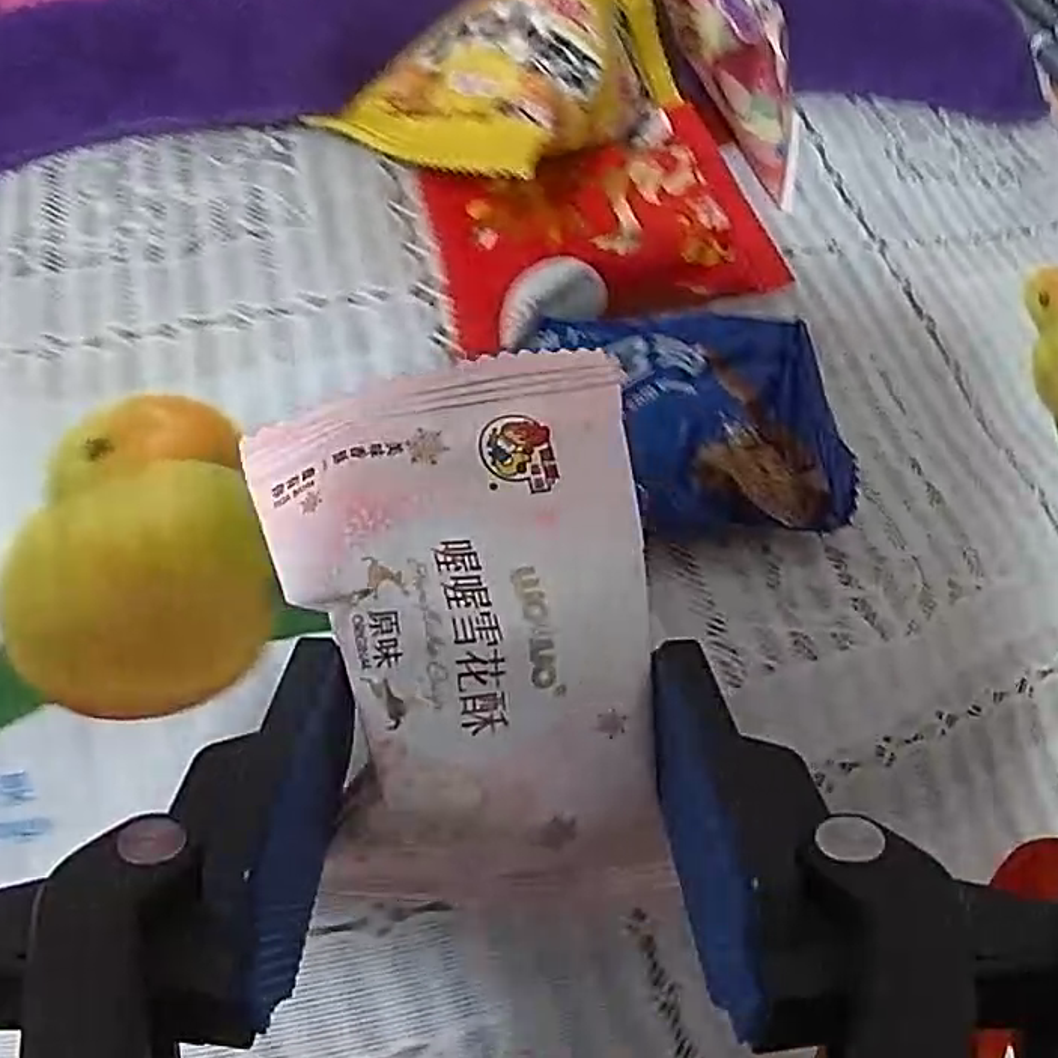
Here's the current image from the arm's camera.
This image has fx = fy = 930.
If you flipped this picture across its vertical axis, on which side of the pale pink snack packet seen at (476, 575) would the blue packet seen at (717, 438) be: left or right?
Left

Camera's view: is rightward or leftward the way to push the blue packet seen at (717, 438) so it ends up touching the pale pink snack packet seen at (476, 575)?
Leftward

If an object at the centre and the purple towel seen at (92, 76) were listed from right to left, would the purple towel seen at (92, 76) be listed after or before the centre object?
After

